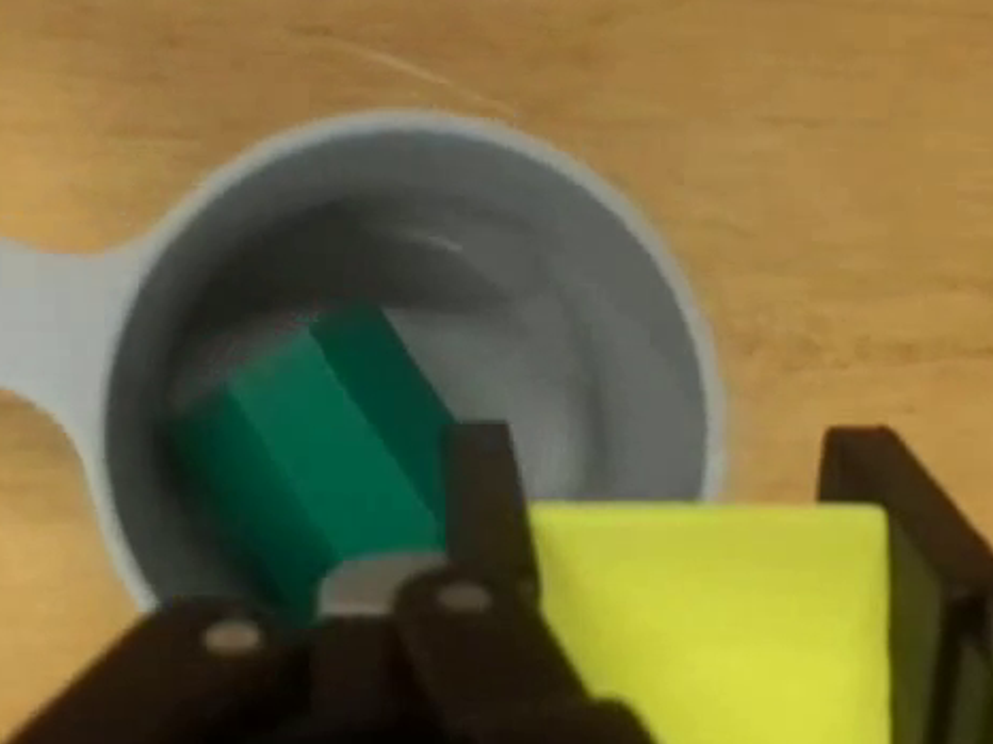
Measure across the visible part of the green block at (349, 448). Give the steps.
Physical span ≈ 4.0 cm
Edges: (215, 538), (435, 392)
Span in pixels = √((435 - 215)² + (538 - 392)²) = 264 px
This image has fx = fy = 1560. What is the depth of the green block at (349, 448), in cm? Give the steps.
Depth = focal length × physical span / span in pixels = 1560 × 4.0 / 264 = 23.6 cm
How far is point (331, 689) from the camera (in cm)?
12.3
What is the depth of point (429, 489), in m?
0.229
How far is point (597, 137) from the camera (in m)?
0.270
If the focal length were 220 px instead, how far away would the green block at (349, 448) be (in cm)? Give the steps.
Depth = focal length × physical span / span in pixels = 220 × 4.0 / 264 = 3.3 cm
